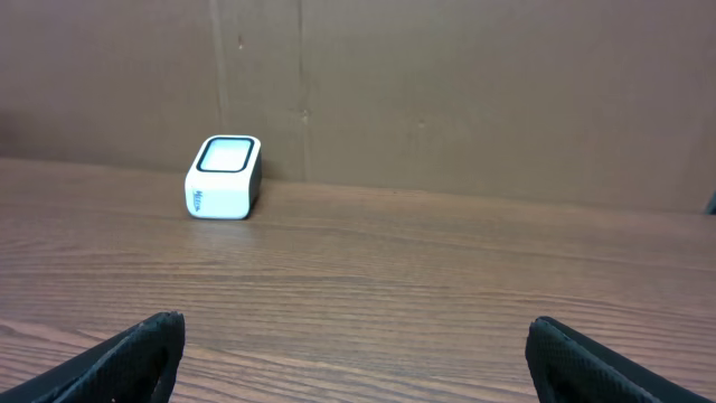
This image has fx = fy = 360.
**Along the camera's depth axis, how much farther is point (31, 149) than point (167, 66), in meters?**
0.117 m

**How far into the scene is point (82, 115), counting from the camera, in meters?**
0.671 m

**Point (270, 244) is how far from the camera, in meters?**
0.461 m

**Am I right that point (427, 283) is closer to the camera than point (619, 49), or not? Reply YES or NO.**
YES

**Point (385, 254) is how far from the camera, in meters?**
0.450 m

